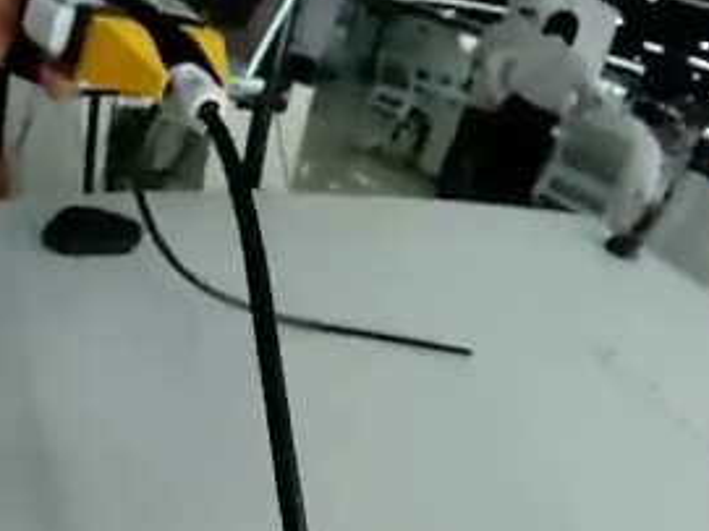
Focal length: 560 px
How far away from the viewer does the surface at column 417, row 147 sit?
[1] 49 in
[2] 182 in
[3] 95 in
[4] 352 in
[2]
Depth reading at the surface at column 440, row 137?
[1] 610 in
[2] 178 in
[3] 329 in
[2]
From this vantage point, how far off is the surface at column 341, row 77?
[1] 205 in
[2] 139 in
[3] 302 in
[1]
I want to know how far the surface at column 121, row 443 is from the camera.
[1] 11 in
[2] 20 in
[1]
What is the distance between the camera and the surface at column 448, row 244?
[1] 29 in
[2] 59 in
[1]
